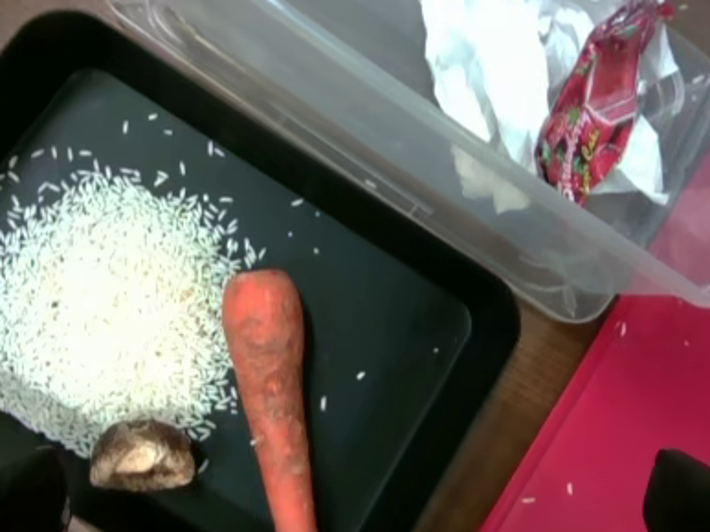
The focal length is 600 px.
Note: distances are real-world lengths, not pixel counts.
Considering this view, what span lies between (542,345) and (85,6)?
1.004ft

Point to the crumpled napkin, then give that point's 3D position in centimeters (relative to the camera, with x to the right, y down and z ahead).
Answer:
(510, 39), at (7.7, -11.2, 29.4)

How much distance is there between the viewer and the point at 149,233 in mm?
301

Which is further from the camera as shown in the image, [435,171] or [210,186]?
[210,186]

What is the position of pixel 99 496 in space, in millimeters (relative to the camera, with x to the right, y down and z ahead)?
(-116, 105, 271)

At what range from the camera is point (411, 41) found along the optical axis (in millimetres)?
335

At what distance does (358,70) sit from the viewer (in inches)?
8.81

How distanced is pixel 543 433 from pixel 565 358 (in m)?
0.043

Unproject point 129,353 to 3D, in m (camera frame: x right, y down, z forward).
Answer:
(-0.110, 0.043, 0.291)

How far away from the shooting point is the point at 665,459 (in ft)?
0.299

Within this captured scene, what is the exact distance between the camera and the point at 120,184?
11.91 inches

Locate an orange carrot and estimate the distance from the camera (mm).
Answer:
(274, 404), 273 mm

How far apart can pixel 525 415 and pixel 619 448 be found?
56 millimetres

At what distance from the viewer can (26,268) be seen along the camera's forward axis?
0.952ft

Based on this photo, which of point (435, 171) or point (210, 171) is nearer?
point (435, 171)

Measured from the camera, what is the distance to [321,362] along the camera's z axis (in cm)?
30.6

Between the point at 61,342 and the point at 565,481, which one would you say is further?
the point at 565,481

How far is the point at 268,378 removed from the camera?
0.272 meters

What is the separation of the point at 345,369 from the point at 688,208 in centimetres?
19.7
